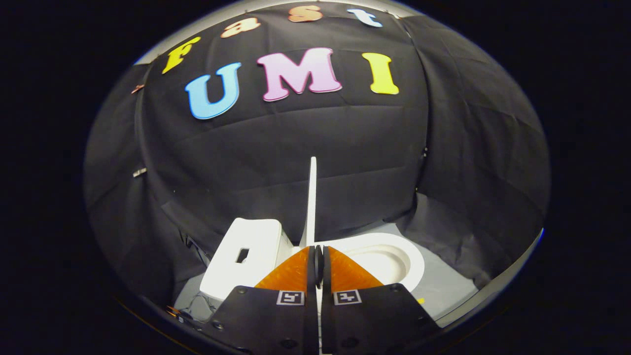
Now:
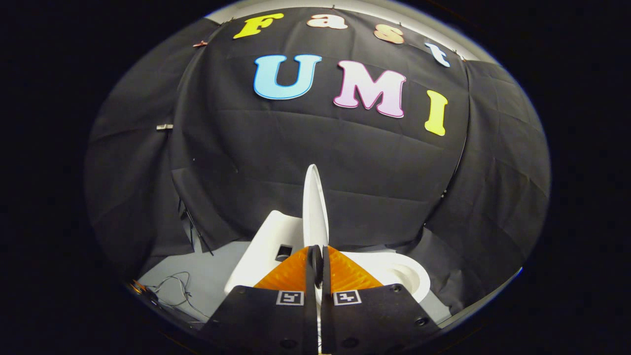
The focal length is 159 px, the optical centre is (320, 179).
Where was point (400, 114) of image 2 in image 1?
[337, 86]
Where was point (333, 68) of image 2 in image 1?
[253, 68]
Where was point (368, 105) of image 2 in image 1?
[299, 90]
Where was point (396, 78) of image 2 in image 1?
[321, 53]
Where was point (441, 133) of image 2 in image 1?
[395, 91]
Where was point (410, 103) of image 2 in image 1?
[345, 72]
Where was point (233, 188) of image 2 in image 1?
[215, 205]
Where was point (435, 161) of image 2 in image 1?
[398, 123]
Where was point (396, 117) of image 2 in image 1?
[334, 90]
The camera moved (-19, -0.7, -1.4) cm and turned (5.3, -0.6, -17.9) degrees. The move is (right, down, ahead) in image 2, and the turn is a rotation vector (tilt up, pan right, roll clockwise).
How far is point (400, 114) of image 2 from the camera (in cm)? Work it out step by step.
Match in image 1: (337, 86)
Lens distortion: too large to triangulate
Depth ~ 69.1 cm
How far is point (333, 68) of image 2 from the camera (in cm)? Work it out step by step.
Match in image 1: (253, 68)
Lens distortion: too large to triangulate
Depth ~ 61.0 cm
